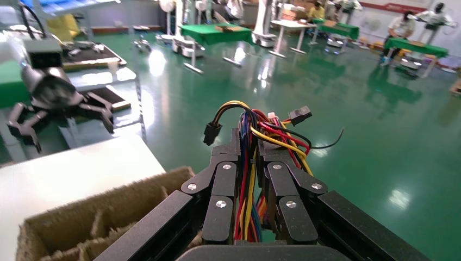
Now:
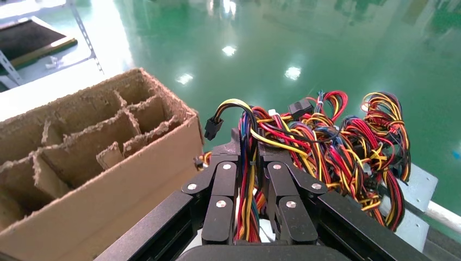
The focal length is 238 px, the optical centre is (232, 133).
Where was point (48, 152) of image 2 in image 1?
[94, 247]
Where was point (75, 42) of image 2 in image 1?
[129, 106]
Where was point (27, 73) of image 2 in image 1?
[84, 128]
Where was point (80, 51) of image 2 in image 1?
[131, 115]
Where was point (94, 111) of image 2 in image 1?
[140, 202]
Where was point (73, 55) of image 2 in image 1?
[125, 117]
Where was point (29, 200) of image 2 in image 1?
out of view
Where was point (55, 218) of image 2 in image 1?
out of view
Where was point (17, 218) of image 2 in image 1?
out of view
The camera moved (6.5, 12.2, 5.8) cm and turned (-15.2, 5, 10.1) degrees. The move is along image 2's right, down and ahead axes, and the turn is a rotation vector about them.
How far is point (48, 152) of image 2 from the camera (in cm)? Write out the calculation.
Same point in image 1: (94, 247)
Lens distortion: small
Corrected for the turn = (94, 247) rotated by (15.2, -5, -10.1) degrees = (96, 203)
Parallax in y = 203 − 152 = 51 px
Pixels from centre = 203 − 133 = 70 px
Depth = (focal length × move down − pixels from centre × move ahead) / parallax = (238 × 12.2 − 70 × 5.8) / 51 = (2903.6 − 406) / 51 = 2497.6 / 51 = 49.0 cm
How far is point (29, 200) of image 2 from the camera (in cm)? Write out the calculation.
Same point in image 1: out of view, so can't triangulate
Depth by eye ≈ 52.3 cm
